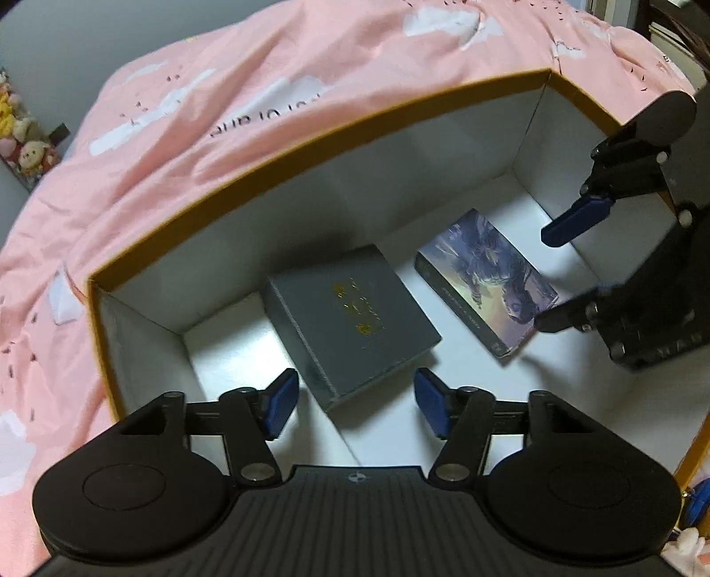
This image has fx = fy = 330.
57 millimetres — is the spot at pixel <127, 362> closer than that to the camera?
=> No
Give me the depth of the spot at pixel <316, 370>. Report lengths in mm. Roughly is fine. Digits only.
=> 157
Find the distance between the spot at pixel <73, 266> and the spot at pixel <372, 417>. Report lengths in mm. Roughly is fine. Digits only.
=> 273
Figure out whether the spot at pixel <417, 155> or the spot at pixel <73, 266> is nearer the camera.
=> spot at pixel <417, 155>
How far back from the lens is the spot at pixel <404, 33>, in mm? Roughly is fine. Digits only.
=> 373
